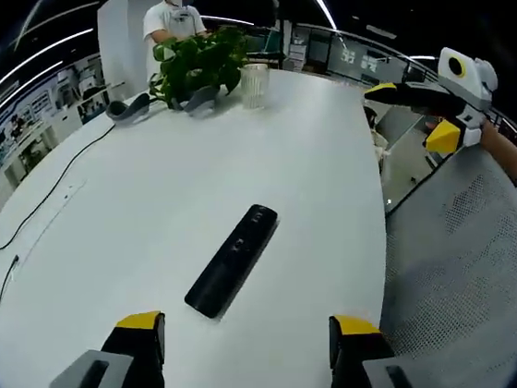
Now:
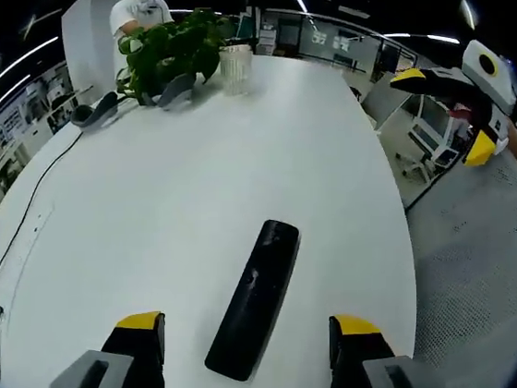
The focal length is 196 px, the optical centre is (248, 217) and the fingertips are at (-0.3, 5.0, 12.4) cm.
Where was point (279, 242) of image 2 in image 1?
[259, 220]
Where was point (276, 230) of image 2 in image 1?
[259, 212]
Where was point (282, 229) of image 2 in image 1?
[264, 212]
